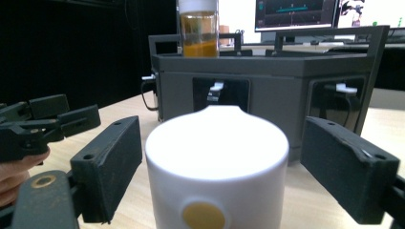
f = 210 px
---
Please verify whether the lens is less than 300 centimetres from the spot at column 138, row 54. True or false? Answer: True
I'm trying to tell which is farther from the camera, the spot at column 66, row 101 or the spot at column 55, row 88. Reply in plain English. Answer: Comparing how far the spot at column 66, row 101 and the spot at column 55, row 88 are from the camera, the farther is the spot at column 55, row 88.
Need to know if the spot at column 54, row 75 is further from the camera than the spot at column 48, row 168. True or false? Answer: True
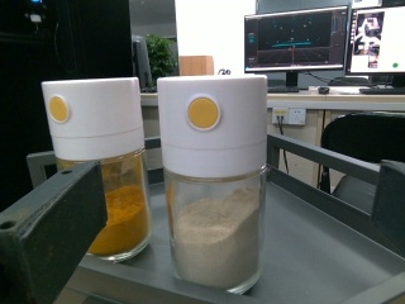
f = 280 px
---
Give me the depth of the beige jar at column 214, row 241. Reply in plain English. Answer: The camera is separated from the beige jar at column 214, row 241 by 17.3 centimetres.
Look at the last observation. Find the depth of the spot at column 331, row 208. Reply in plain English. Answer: The distance between the lens and the spot at column 331, row 208 is 28.7 centimetres.
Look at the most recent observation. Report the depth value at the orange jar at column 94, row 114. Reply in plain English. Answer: As far as I can tell, the orange jar at column 94, row 114 is 18.8 centimetres from the camera.
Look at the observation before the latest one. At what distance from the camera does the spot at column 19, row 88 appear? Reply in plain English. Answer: The range from the camera to the spot at column 19, row 88 is 104.7 centimetres.
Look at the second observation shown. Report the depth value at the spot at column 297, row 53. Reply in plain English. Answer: The estimated depth of the spot at column 297, row 53 from the camera is 168.6 centimetres.
